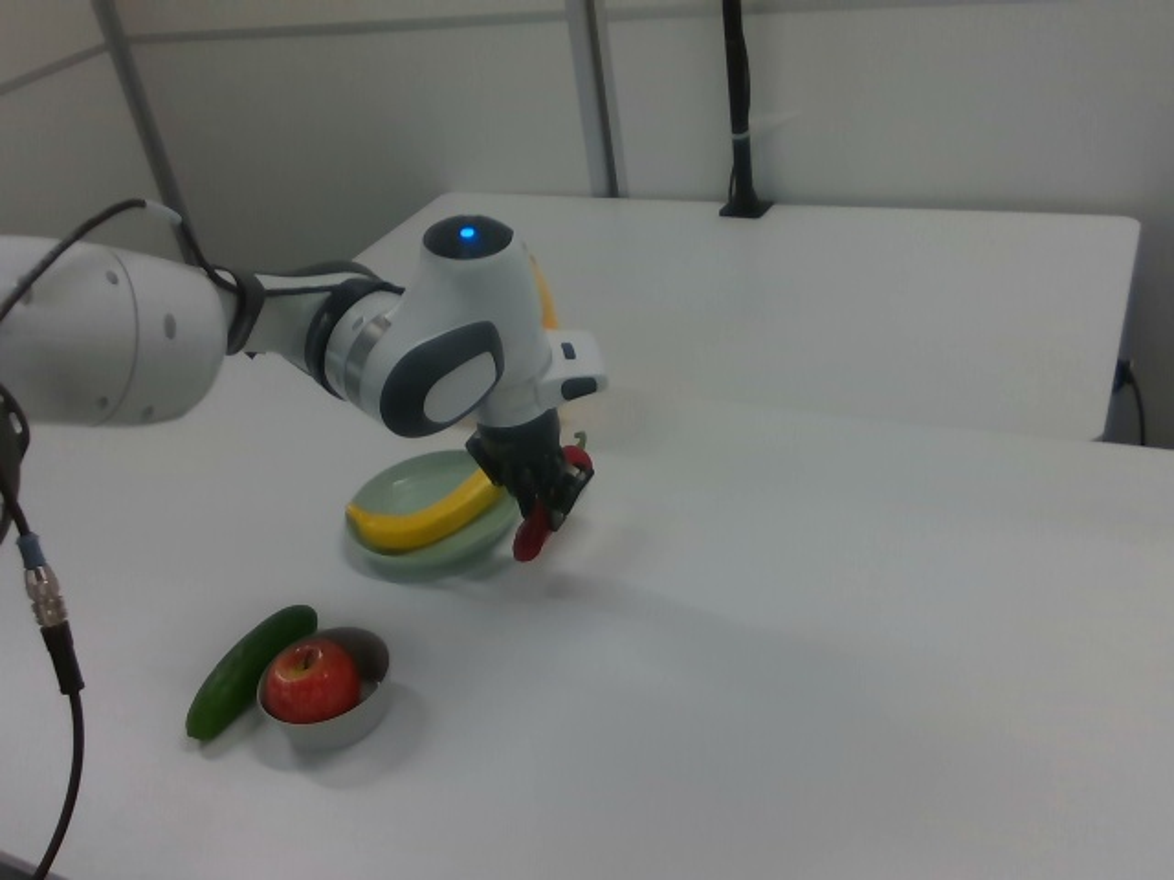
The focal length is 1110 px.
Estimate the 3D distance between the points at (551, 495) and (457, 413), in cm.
22.2
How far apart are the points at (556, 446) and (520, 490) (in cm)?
9.7
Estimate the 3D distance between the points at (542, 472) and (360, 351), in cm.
25.1
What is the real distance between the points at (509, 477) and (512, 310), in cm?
23.5
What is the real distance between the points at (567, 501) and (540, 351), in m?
0.176
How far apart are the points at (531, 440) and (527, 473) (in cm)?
5.8
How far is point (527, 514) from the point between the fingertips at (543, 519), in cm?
1.8
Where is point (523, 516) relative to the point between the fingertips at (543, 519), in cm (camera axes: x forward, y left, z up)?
-0.4, 2.0, 0.4
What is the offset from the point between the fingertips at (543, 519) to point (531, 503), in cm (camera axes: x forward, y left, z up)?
-0.4, 1.3, 1.7
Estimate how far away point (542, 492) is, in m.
1.052
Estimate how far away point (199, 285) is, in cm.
68.9
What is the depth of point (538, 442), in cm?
99.4
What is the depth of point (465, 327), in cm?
85.2
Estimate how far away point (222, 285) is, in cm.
79.9
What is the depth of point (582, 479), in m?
1.025
